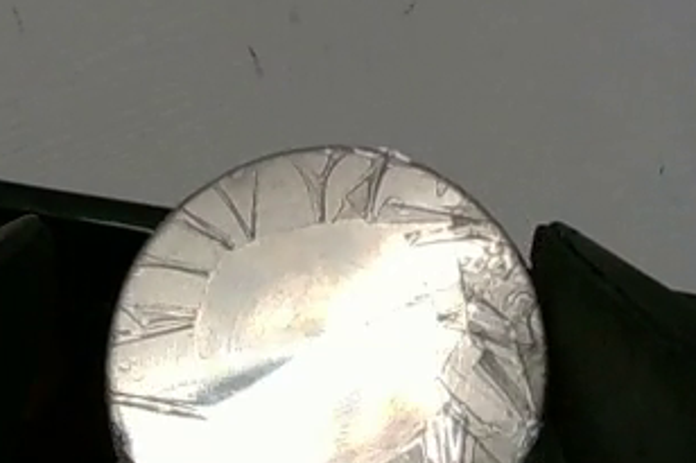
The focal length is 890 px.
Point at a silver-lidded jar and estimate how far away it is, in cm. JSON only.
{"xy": [324, 351], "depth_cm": 13.3}
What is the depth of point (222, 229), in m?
0.14
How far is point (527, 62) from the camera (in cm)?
33.4
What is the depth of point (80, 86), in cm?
34.7
